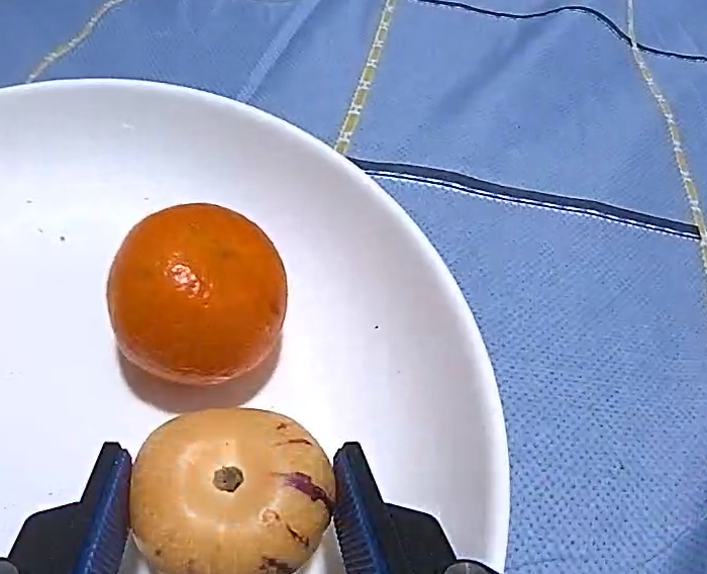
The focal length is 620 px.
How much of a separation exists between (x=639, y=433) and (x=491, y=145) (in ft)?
0.43

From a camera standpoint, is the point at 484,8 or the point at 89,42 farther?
the point at 484,8

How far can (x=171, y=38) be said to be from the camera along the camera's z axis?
0.29m

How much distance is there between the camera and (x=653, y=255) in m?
0.22

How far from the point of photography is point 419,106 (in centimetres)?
26.6

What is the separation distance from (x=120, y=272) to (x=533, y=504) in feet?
0.41

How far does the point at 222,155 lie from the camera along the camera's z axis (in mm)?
191

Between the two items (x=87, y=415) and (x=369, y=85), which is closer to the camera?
(x=87, y=415)

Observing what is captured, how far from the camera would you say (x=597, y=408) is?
0.586ft

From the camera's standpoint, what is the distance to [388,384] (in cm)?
15.4

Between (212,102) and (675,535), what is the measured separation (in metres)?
0.19

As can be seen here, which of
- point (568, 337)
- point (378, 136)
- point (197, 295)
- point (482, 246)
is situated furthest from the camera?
point (378, 136)

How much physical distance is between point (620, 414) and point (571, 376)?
2.0cm

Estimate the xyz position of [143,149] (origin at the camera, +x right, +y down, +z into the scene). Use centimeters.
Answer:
(-6.9, -4.7, 19.6)

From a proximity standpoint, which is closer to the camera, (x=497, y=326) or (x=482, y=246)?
(x=497, y=326)

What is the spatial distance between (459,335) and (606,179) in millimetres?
143

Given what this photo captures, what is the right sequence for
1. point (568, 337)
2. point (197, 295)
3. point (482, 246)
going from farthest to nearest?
1. point (482, 246)
2. point (568, 337)
3. point (197, 295)

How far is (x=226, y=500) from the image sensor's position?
0.10 m

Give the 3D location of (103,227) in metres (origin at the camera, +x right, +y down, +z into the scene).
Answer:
(-0.081, -0.020, 0.190)

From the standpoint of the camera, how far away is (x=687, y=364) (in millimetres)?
191

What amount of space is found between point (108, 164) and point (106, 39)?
13.6 cm

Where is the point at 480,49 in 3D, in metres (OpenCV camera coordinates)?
(0.070, -0.123, 0.305)

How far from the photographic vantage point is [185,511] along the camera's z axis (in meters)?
0.10
